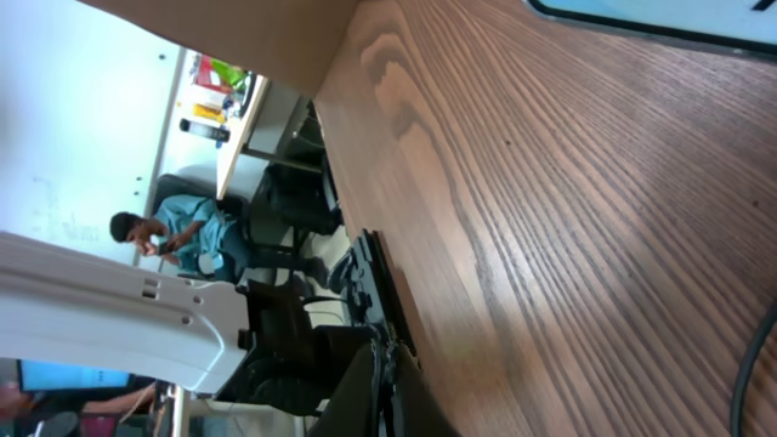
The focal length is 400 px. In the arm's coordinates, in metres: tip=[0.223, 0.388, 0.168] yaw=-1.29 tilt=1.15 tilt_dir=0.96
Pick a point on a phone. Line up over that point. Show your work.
Phone: pixel (724, 26)
Where the gripper would land: (684, 364)
Error right in the picture ≈ 0.057 m
Error up in the picture ≈ 0.164 m
Picture right, in the arm's axes = (cos(yaw), sin(yaw)) = (cos(-1.29), sin(-1.29)) = (0.277, -0.961)
Picture up, in the arm's axes = (-sin(yaw), cos(yaw)) = (0.961, 0.277)
Move = error right × picture right + error up × picture up = 0.057 × (0.277, -0.961) + 0.164 × (0.961, 0.277) = (0.173, -0.009) m
Target = tip + move = (0.223, 0.388) + (0.173, -0.009) = (0.396, 0.379) m
Length of the move = √(0.173² + (-0.009)²) = 0.173 m
Already lined up (within 0.02 m)? 0.173 ≥ 0.02, so no
